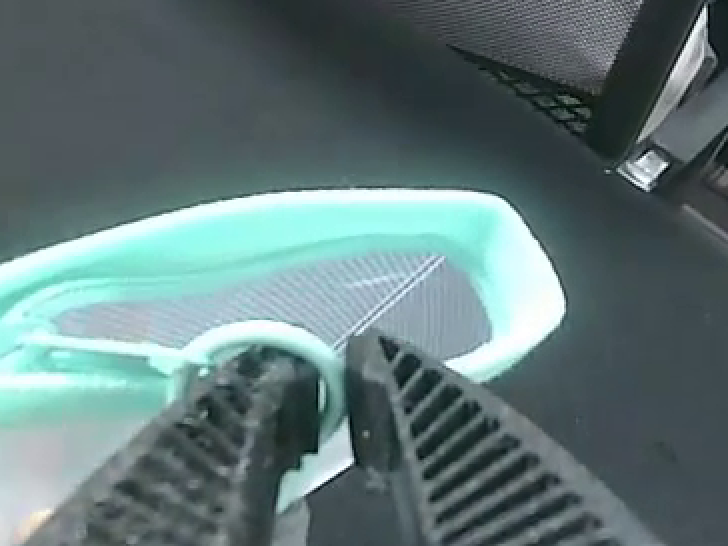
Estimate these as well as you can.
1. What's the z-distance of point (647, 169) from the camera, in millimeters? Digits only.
836
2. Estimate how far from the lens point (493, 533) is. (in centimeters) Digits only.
9.3
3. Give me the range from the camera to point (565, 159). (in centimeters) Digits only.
53.1
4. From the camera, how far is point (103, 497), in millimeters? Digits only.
94
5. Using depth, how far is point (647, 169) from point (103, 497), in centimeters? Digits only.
80.6
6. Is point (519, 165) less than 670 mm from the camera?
Yes.
